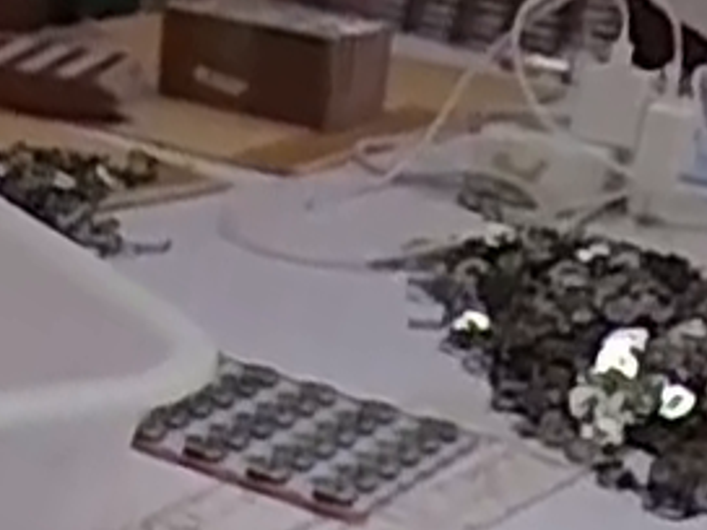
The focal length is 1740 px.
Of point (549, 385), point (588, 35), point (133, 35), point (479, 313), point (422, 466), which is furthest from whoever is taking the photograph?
point (588, 35)

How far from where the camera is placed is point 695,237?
47.01 inches

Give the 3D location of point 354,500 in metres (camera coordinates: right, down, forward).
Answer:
(0.000, 0.091, 0.674)

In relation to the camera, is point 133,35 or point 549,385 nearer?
point 549,385

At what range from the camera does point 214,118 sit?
134.5 centimetres

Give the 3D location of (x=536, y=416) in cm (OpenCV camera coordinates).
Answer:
(8.3, 6.9, 79.4)

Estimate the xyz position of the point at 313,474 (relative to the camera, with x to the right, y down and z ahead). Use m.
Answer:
(-0.016, 0.084, 0.691)

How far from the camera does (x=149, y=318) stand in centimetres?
59.0

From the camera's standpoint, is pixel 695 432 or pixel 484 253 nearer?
pixel 695 432

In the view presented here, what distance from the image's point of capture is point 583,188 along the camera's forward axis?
3.753 ft

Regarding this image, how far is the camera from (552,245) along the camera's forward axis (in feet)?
3.19

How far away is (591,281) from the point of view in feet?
3.02

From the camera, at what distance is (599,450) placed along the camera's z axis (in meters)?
0.76

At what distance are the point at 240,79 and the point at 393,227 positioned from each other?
0.26m

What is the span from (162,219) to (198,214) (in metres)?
0.02

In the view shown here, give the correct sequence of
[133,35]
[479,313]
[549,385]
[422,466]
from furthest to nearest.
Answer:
[133,35], [479,313], [549,385], [422,466]

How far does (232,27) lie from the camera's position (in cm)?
138.4

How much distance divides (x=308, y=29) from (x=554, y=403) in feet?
2.06

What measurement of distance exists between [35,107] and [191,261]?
0.31 meters

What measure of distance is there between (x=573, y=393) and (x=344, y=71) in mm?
631

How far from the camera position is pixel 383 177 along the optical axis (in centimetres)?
126.3

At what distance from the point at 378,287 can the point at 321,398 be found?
236mm

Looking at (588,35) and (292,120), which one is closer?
(292,120)
